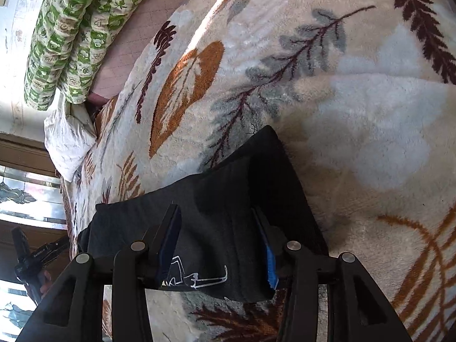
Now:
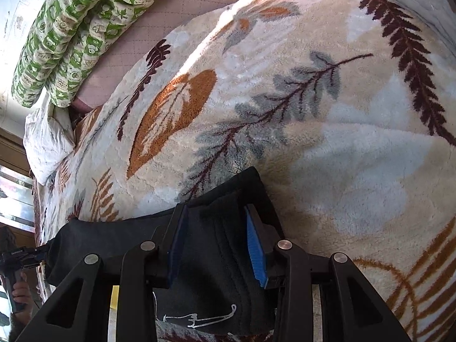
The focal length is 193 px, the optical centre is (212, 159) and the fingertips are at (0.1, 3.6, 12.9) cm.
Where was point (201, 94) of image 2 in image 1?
[212, 66]
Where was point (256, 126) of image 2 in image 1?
[267, 86]
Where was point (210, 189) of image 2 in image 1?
[230, 154]
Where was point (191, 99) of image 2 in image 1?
[202, 72]
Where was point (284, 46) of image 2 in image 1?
[286, 8]
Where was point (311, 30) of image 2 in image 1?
out of view
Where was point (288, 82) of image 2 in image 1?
[294, 41]
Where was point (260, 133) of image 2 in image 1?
[272, 93]
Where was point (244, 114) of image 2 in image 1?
[255, 77]
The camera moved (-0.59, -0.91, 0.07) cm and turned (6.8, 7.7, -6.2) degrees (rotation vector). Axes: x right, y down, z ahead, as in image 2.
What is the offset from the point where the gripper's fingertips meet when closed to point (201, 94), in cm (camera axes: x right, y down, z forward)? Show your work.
Match in image 1: (212, 66)
Lens distortion: small
Without the rotation = (212, 66) rotated by (-6.8, -7.7, 6.2) degrees = (195, 92)
Shift in x = 195 - 201 = -6 px, too small to triangulate
Estimated depth ≈ 20.3 cm
Right of the camera ≈ -1.2 cm
Down from the camera ≈ -7.0 cm
From the fingertips = (right, down, depth) - fingertips = (-1.2, -7.0, 20.3) - (0.1, 3.6, 12.9) = (-1.3, -10.6, 7.4) cm
If I closed now, would that point be between the fingertips? no
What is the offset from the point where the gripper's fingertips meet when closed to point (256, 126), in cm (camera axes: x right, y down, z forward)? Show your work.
Match in image 1: (267, 86)
Lens distortion: too large to triangulate
Estimated depth ≈ 14.0 cm
Right of the camera = (x - centre x) · depth / focal length = (256 - 212) · 14.0 / 193 = 3.2 cm
Down from the camera = (y - centre y) · depth / focal length = (126 - 159) · 14.0 / 193 = -2.4 cm
From the fingertips = (right, down, depth) - fingertips = (3.2, -2.4, 14.0) - (0.1, 3.6, 12.9) = (3.1, -6.0, 1.1) cm
If I closed now, would that point be between the fingertips? no
